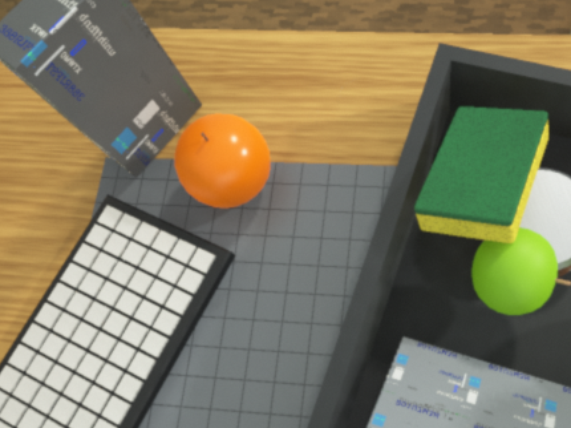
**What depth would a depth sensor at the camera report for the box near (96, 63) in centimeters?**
In camera coordinates, the box near (96, 63) has a depth of 46.7 centimeters.

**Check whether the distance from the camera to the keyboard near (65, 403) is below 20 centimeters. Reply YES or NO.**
NO.

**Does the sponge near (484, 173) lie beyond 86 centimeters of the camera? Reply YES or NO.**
NO.

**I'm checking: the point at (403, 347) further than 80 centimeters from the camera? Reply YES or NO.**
NO.

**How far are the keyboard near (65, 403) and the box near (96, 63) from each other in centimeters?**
The vector from the keyboard near (65, 403) to the box near (96, 63) has a length of 26.0 centimeters.

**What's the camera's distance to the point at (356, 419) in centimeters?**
The scene depth at the point at (356, 419) is 43.8 centimeters.

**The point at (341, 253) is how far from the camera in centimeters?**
The point at (341, 253) is at a depth of 49.4 centimeters.

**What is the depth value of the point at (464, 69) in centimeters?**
The point at (464, 69) has a depth from the camera of 45.5 centimeters.

